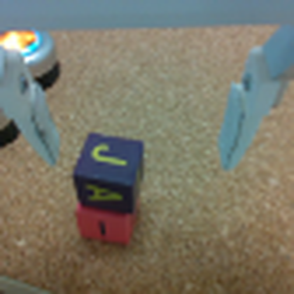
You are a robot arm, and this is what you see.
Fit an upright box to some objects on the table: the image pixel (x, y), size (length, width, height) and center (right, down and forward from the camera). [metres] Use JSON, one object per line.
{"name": "red cube", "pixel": [92, 222], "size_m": [0.038, 0.014, 0.034], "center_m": [-0.026, 0.052, 0.245]}

